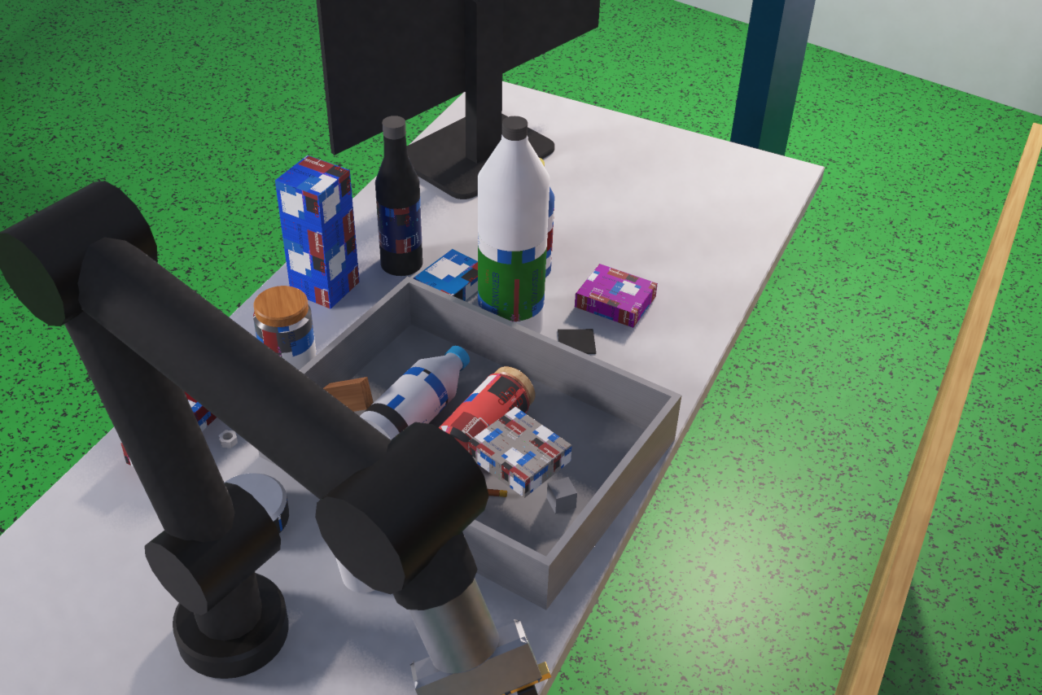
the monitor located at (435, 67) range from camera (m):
1.75
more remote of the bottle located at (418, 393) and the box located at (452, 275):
box
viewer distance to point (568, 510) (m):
1.37
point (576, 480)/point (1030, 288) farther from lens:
point (1030, 288)
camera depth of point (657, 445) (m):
1.40
